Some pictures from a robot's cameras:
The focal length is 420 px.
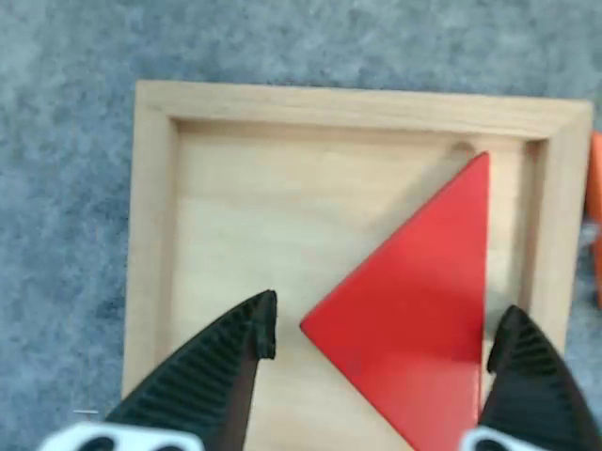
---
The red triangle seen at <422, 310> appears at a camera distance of 12 cm.
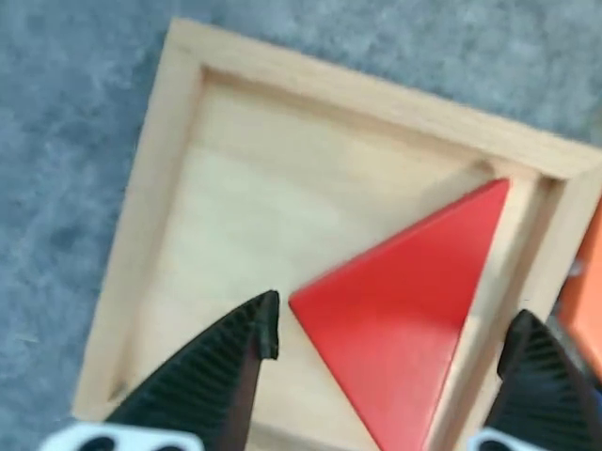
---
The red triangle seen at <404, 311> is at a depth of 12 cm.
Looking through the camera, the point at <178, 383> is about 9 cm away.
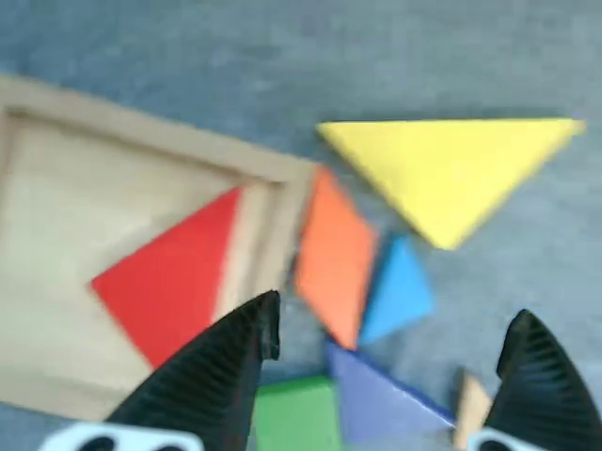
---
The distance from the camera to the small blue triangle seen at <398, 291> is 17 cm.
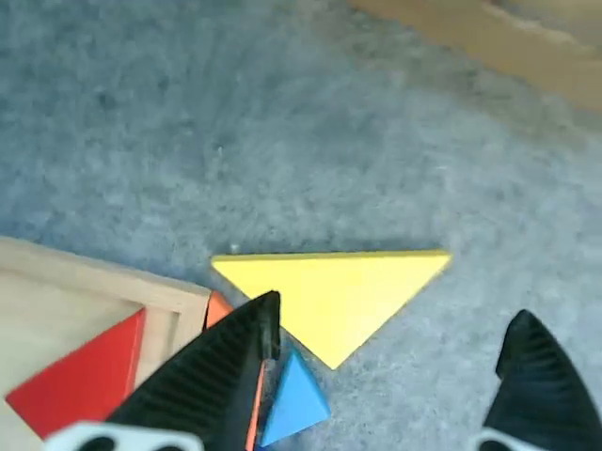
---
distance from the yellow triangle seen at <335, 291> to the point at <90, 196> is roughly 11 cm
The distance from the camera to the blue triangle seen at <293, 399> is 18 cm.
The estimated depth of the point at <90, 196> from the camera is 17 cm.
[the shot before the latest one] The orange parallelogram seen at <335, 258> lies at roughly 16 cm from the camera.
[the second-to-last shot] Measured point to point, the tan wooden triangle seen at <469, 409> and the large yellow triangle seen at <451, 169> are 11 cm apart.
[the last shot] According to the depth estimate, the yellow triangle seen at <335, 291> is 17 cm from the camera.
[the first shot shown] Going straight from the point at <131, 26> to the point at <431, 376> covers 14 cm.
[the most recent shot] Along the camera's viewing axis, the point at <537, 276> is 18 cm out.
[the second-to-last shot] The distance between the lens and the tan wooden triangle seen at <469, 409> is 18 cm.
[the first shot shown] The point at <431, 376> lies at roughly 12 cm from the camera.
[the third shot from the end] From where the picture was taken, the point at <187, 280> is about 13 cm away.
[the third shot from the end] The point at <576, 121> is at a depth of 12 cm.
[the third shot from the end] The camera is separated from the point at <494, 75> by 12 cm.
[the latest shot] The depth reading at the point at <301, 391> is 18 cm.
